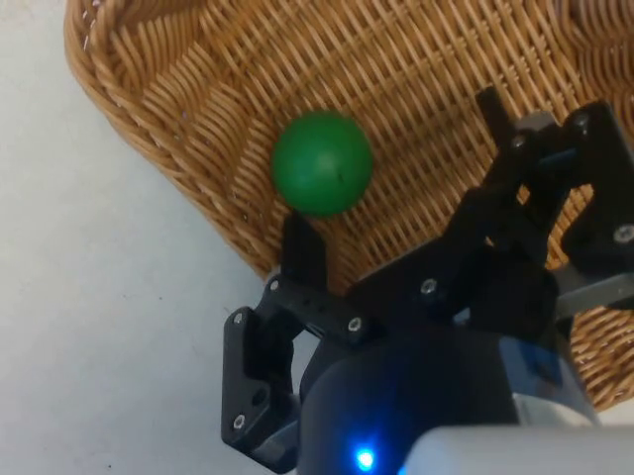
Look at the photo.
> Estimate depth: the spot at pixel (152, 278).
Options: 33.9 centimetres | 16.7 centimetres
33.9 centimetres
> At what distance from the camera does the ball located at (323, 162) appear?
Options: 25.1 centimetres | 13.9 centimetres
25.1 centimetres
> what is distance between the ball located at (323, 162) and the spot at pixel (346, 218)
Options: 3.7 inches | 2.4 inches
2.4 inches
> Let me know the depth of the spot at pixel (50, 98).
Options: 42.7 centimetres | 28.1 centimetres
28.1 centimetres
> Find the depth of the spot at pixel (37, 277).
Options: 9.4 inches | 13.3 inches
13.3 inches
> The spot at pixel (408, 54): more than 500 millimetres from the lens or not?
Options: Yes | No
No
